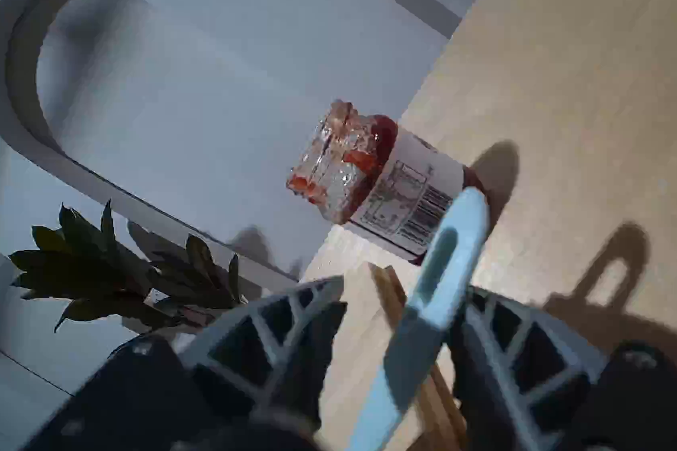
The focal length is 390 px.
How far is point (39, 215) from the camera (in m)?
1.423
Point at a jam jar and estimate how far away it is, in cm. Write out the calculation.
Position in the image: (372, 177)
Edges: (354, 232), (415, 135)
Apparent size = √((415 - 354)² + (232 - 135)²) = 115 px
Real size ≈ 5.2 cm
Depth = focal length × real size / apparent size = 390 × 5.2 / 115 = 17.6 cm
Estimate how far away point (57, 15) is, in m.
1.446
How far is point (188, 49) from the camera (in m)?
1.571
